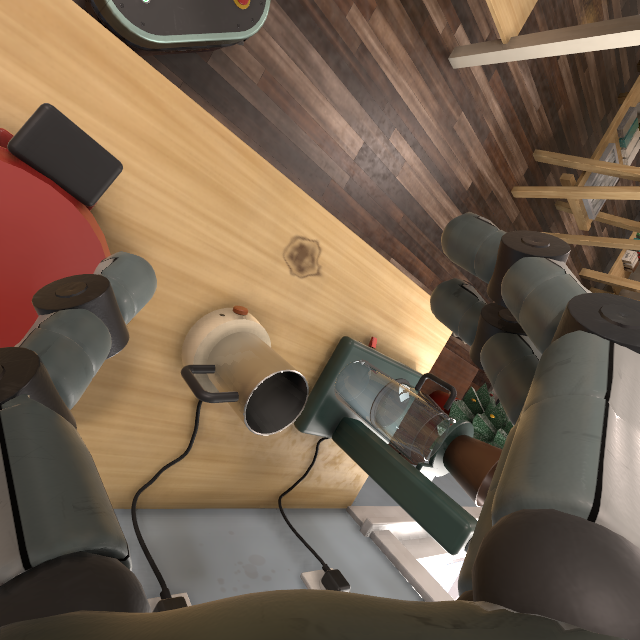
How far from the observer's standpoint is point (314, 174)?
1553 millimetres

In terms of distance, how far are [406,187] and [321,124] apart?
575mm

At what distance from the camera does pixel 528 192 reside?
2.339 metres

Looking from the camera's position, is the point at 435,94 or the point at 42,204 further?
the point at 435,94

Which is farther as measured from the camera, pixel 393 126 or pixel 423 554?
pixel 393 126

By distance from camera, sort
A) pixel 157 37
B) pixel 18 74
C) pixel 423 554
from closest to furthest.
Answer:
pixel 18 74 < pixel 157 37 < pixel 423 554

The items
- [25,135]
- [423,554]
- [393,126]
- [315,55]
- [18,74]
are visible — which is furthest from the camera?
[393,126]

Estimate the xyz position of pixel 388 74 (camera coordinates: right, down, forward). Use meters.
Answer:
(0.280, -1.002, 1.583)

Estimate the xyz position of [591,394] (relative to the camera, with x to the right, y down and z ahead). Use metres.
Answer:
(0.039, 0.011, 0.055)

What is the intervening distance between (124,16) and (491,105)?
1.817 meters

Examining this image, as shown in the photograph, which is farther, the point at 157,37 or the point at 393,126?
the point at 393,126

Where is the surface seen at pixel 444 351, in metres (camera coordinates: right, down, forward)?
(0.474, 0.120, 1.478)

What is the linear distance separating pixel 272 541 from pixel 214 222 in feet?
1.857

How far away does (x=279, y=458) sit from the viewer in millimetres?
754

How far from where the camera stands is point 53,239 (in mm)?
318

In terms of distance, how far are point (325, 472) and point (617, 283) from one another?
358.1 cm

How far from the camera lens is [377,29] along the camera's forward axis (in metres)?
1.481

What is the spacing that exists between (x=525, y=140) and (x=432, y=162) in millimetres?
819

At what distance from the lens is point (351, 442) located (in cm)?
72.4

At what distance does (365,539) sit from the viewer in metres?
0.882

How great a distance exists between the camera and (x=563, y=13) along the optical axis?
6.824 feet

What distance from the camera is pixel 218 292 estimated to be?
1.797ft

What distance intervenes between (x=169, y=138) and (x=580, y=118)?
10.059 feet
